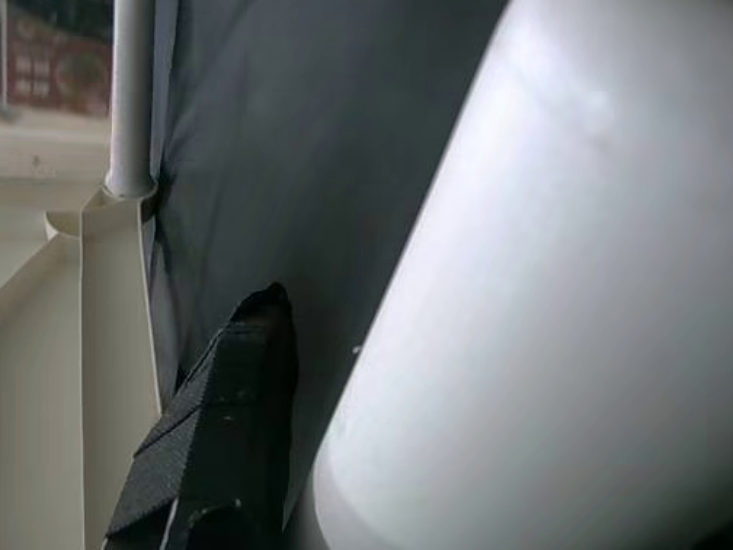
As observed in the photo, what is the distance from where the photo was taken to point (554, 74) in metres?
0.052

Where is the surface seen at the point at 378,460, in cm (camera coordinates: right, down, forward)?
(0.1, 1.9, 6.3)

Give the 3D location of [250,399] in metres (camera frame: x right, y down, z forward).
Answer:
(-0.013, 0.014, 0.068)

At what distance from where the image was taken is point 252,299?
0.096 meters

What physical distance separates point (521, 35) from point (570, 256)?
0.072ft

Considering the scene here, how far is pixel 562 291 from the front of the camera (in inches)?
2.15

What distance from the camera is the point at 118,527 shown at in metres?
0.067

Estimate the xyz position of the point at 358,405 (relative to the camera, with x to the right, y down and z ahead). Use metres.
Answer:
(-0.001, 0.014, 0.065)

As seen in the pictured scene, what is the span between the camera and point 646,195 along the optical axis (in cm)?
4.9

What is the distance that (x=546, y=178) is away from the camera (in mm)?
54

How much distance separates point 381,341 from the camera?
65mm

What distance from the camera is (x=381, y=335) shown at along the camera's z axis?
0.215 ft

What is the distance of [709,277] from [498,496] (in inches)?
1.22

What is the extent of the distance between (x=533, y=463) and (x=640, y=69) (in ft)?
0.127

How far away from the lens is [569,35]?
0.052 metres

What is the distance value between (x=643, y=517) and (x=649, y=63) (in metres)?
0.047
